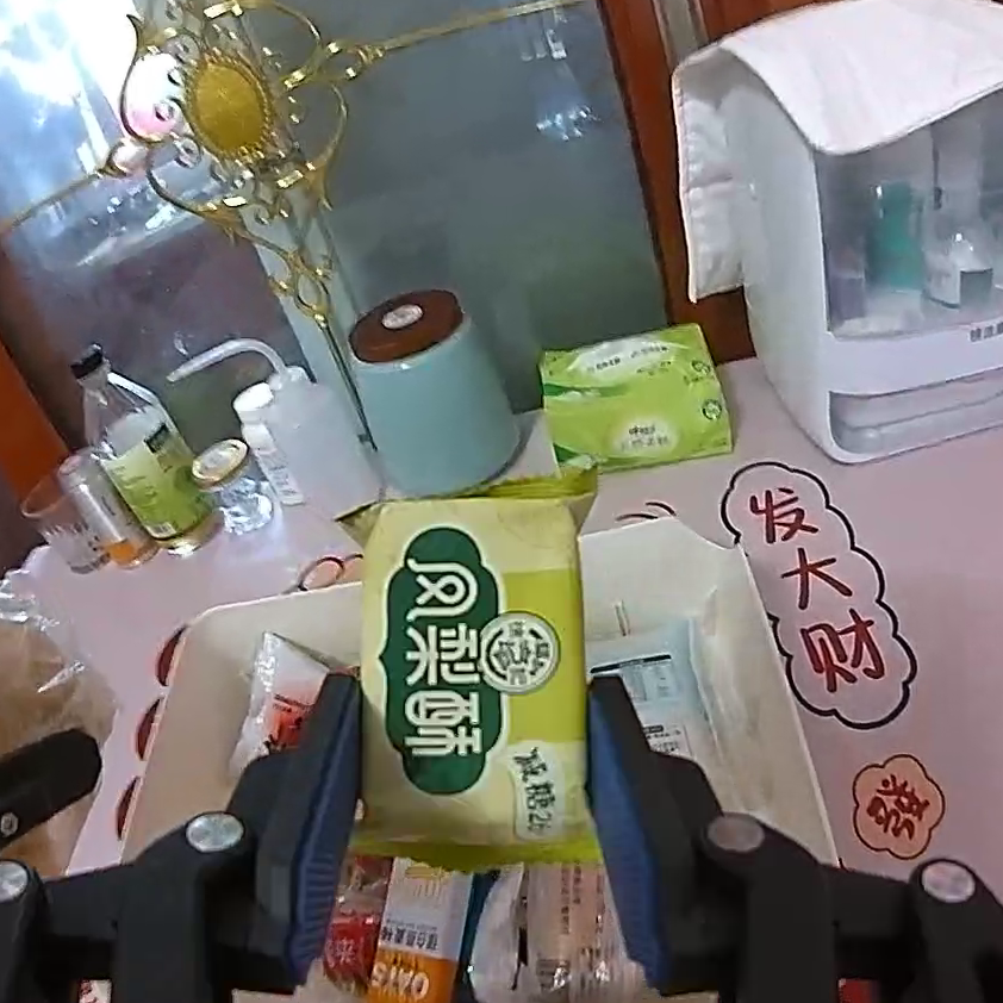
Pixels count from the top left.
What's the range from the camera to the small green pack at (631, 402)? Roughly 488 mm.
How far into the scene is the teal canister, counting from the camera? Roughly 522 mm.
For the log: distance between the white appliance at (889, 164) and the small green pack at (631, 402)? Roughly 236 mm.
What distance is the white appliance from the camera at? Roughly 330 mm.
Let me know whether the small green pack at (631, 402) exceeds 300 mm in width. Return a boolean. False
